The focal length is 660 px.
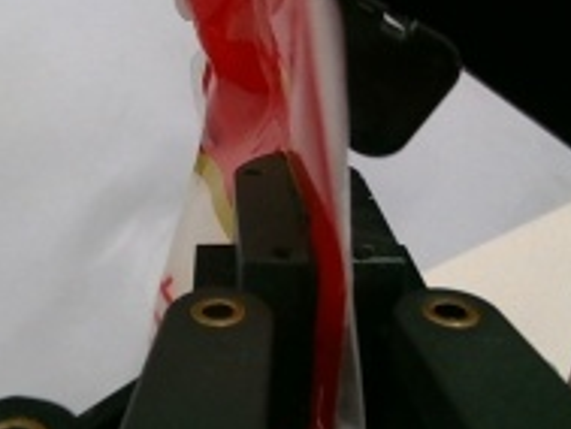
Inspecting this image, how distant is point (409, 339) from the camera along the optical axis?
7.3cm

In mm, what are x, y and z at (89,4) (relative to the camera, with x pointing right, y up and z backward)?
(-134, 143, -433)

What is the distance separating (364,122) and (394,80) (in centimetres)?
2.7

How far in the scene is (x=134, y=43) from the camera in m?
0.43

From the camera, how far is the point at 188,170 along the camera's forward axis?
0.40 m

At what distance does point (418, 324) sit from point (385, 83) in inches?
9.27

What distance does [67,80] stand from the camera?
15.53 inches

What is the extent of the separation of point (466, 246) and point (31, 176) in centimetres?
28.2

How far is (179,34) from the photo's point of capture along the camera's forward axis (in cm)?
45.2

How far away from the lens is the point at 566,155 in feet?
1.77

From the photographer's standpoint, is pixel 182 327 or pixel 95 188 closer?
pixel 182 327

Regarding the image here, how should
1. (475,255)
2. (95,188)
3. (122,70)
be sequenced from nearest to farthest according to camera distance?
1. (95,188)
2. (122,70)
3. (475,255)

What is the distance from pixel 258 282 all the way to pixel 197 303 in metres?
0.01

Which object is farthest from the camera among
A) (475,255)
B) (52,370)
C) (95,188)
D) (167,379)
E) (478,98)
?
(478,98)

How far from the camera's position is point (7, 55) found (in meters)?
0.39

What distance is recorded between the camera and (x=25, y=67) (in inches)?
15.22

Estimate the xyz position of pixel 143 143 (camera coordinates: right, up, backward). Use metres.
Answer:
(-0.087, 0.043, -0.393)

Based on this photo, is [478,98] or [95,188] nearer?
[95,188]

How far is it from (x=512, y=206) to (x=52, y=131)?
321 millimetres

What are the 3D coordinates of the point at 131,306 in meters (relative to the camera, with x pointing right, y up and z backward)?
(-0.081, -0.048, -0.337)

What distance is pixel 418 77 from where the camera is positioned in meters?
0.29

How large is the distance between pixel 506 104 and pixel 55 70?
351 mm

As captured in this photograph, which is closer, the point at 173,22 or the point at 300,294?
the point at 300,294
